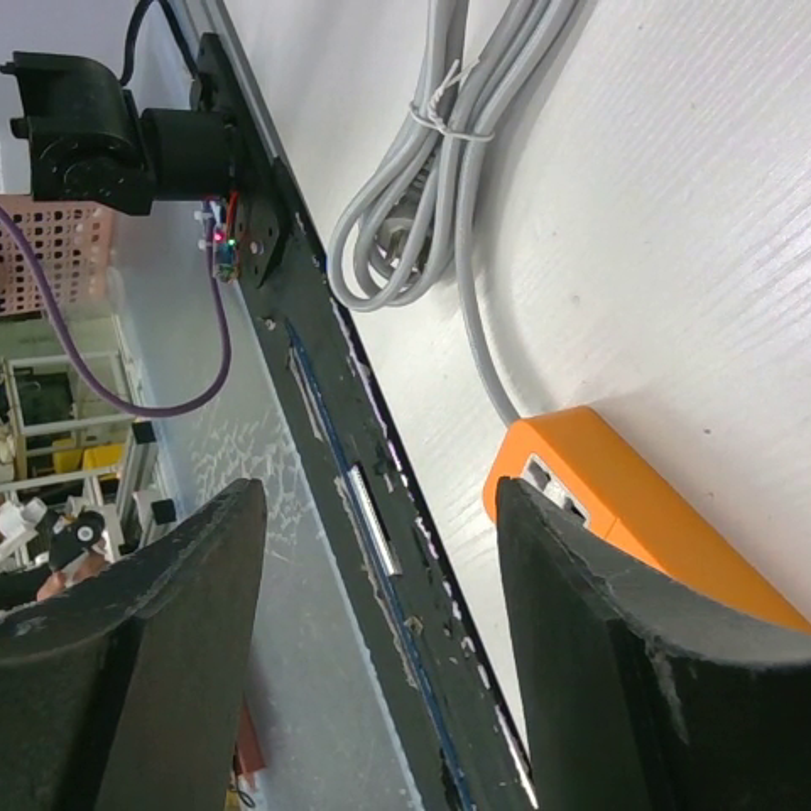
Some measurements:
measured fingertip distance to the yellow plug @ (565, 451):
12.0 cm.
